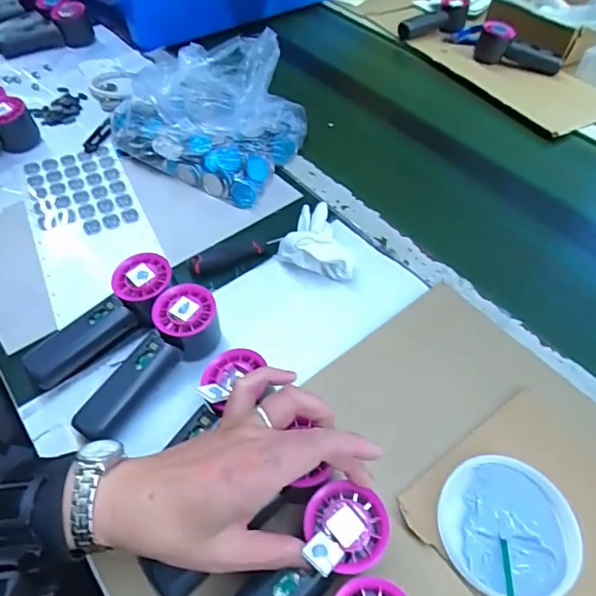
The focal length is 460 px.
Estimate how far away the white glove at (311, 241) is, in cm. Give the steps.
Edges: (323, 201), (323, 276)
Real size ~ 8.4 cm
Size in the image = 276 - 201 = 75 px
Depth = focal length * real size / size in the image = 460 * 8.4 / 75 = 51.5 cm
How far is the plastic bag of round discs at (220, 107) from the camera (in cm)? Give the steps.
Edges: (111, 117), (307, 118)
Real size ~ 26.4 cm
Size in the image = sqrt((307 - 111)**2 + (118 - 117)**2) = 196 px
Depth = focal length * real size / size in the image = 460 * 26.4 / 196 = 62.0 cm
